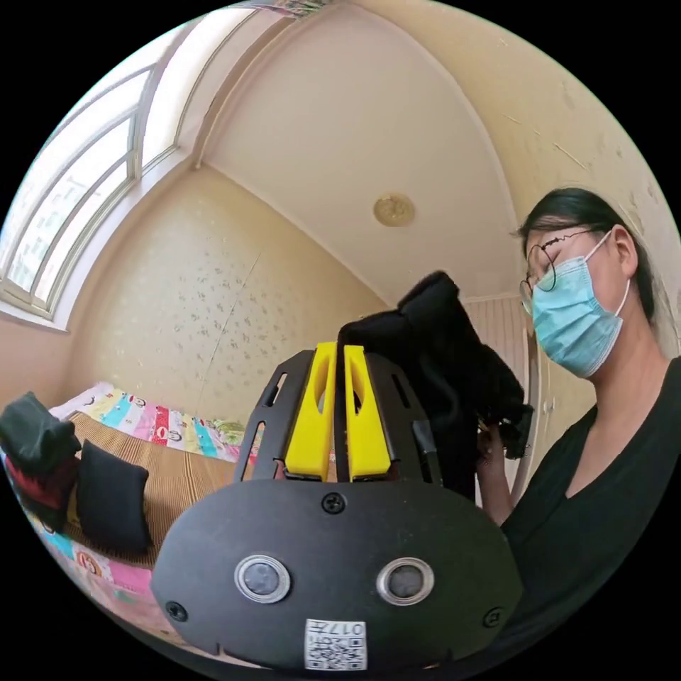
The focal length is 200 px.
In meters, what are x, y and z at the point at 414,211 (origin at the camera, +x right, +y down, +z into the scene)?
(0.768, -1.476, 1.808)

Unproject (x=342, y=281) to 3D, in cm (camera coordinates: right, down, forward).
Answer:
(-2.0, -98.1, 288.0)

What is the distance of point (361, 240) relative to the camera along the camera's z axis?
2384mm

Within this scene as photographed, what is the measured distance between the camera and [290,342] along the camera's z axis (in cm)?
229.4

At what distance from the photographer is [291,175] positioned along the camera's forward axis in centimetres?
164.0

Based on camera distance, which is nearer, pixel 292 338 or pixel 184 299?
pixel 184 299

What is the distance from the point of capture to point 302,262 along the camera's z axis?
7.836ft

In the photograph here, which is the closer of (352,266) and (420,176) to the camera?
(420,176)

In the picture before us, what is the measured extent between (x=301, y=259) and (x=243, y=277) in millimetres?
819

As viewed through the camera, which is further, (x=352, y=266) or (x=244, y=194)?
(x=352, y=266)

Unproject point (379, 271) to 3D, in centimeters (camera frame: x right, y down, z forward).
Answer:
(54.1, -115.2, 288.4)

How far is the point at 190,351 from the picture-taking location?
59.22 inches

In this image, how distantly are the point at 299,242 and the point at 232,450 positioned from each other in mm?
2417

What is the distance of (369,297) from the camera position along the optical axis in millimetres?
3321

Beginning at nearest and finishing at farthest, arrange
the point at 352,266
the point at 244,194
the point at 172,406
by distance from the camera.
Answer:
the point at 172,406, the point at 244,194, the point at 352,266

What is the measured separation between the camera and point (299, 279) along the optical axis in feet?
7.747

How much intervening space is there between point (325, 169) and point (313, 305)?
5.283 ft

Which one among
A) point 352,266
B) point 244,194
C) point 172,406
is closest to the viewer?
point 172,406

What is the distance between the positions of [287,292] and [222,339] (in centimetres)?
92.8

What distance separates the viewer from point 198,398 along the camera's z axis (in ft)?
5.057

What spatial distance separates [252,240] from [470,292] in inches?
126.05

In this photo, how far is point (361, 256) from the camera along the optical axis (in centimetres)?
266.7

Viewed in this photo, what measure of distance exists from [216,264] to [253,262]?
0.420 m
